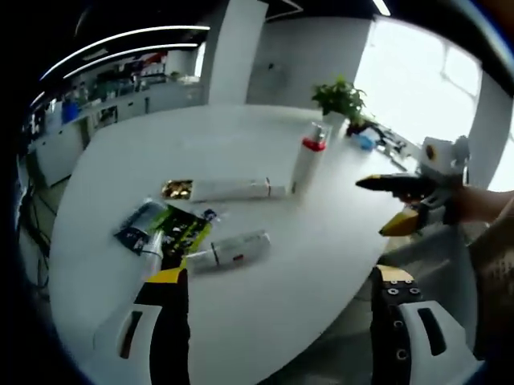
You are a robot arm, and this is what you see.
### Which is farther out, the bottle @ (313, 146) or the green plant @ (340, 96)?
A. the bottle
B. the green plant
B. the green plant

### Let's figure out how wide the bottle @ (313, 146) is.
A. 130 mm
B. 88 mm
C. 59 mm
D. 40 mm
D. 40 mm

### Distance, the bottle @ (313, 146) to the green plant @ (340, 96)?
A. 506 mm
B. 325 mm
C. 788 mm
C. 788 mm

